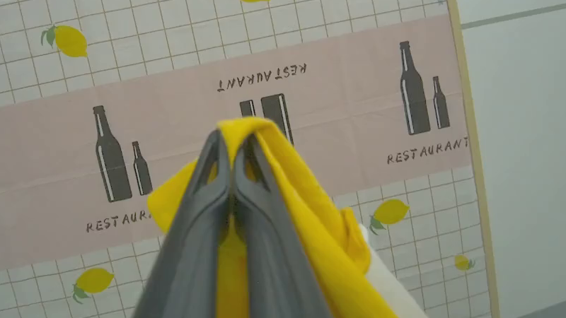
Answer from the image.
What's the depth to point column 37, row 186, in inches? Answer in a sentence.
By my estimate, point column 37, row 186 is 22.7 inches from the camera.
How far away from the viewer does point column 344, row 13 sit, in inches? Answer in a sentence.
By my estimate, point column 344, row 13 is 25.8 inches from the camera.
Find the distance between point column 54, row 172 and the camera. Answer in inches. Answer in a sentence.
Point column 54, row 172 is at a depth of 22.8 inches.
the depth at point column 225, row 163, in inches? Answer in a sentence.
Measured from the camera, point column 225, row 163 is 3.6 inches away.
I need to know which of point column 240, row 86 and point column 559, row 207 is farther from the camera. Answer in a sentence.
In this photo, of point column 240, row 86 and point column 559, row 207, the more distant one is point column 559, row 207.
